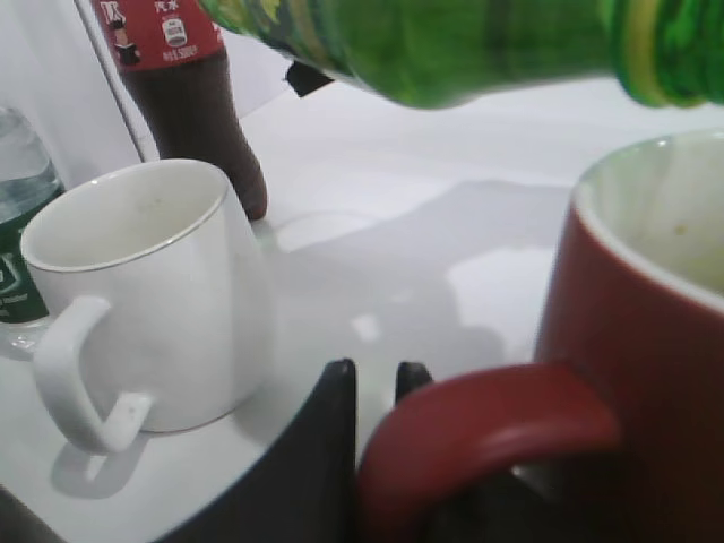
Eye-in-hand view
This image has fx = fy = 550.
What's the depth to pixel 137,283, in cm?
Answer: Its depth is about 18.5 cm.
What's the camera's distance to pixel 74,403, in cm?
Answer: Estimated at 17.2 cm.
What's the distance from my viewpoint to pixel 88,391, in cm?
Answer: I'd say 20.0 cm.
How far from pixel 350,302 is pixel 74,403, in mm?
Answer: About 136 mm, straight-line.
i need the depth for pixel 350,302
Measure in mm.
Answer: Its depth is about 278 mm.
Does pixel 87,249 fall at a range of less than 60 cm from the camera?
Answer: yes
